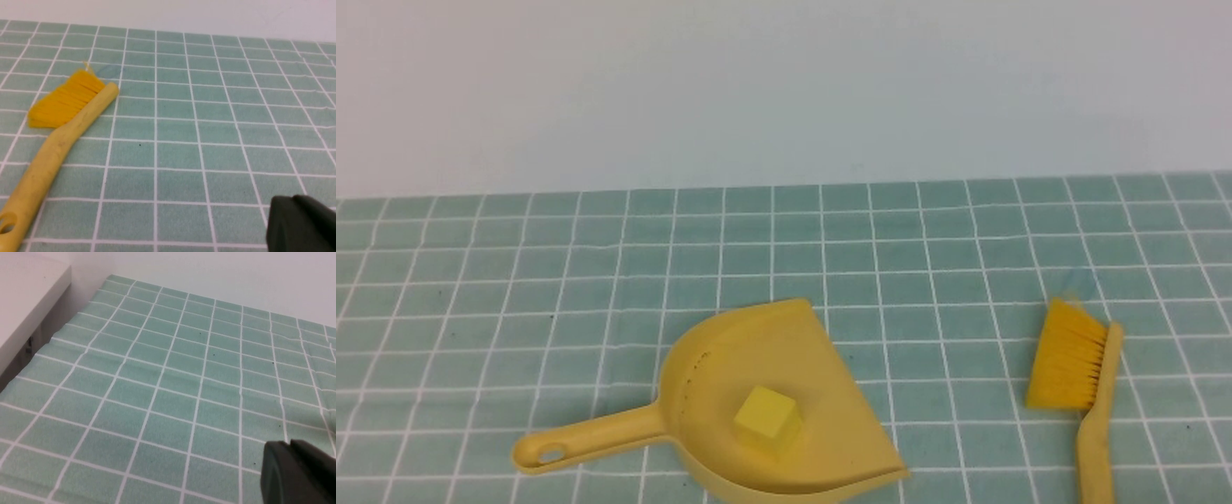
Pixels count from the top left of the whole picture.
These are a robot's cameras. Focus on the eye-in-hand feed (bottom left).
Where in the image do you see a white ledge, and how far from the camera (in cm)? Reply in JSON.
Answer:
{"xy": [26, 299], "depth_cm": 45.7}

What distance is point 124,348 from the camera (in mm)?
410

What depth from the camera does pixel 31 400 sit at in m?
0.315

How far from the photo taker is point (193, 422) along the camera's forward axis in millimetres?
330

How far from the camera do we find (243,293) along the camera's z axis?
0.556m

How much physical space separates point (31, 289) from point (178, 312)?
22.5cm

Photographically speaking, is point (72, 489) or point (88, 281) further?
point (88, 281)

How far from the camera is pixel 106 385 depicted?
34.9cm

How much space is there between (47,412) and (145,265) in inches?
13.92

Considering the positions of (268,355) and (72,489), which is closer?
(72,489)

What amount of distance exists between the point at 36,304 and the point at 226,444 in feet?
1.082

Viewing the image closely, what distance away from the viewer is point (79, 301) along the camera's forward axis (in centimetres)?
62.6

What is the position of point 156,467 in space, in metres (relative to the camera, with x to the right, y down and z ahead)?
(-0.008, 0.075, 0.279)

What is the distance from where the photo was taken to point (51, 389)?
0.330 m

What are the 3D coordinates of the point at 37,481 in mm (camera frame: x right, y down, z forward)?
(-101, 78, 252)

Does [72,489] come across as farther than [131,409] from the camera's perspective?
No

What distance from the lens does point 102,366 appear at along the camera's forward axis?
373 millimetres

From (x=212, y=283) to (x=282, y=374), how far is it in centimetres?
22.1
